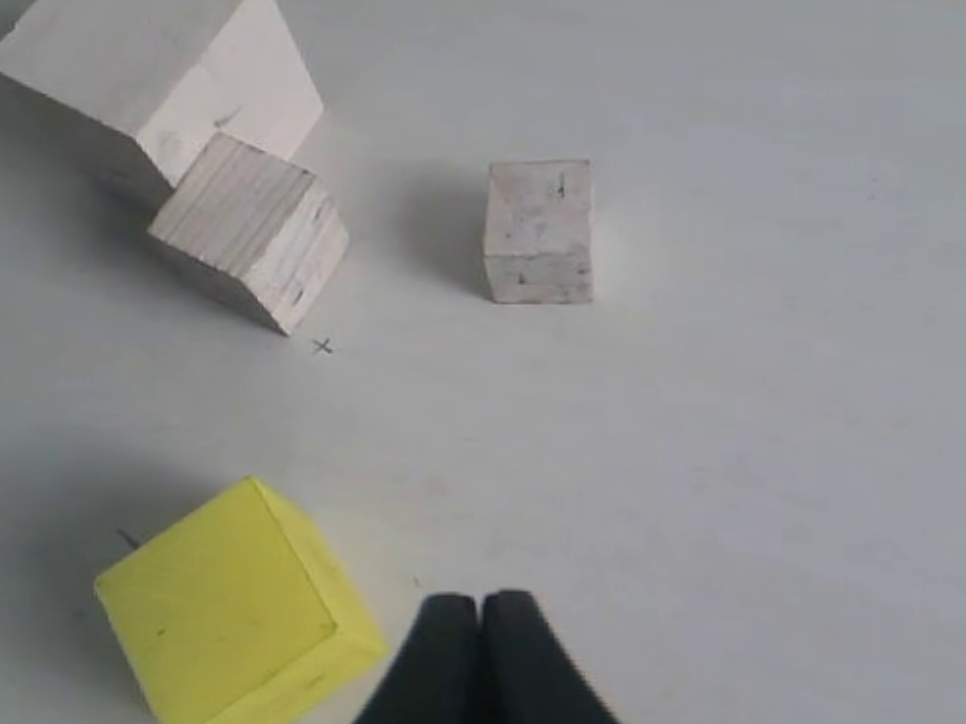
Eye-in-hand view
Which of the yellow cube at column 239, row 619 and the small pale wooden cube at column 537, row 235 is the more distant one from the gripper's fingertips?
the small pale wooden cube
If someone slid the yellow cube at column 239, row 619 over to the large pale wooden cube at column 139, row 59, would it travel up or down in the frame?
up
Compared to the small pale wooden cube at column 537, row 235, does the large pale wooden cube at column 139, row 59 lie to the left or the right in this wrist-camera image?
left
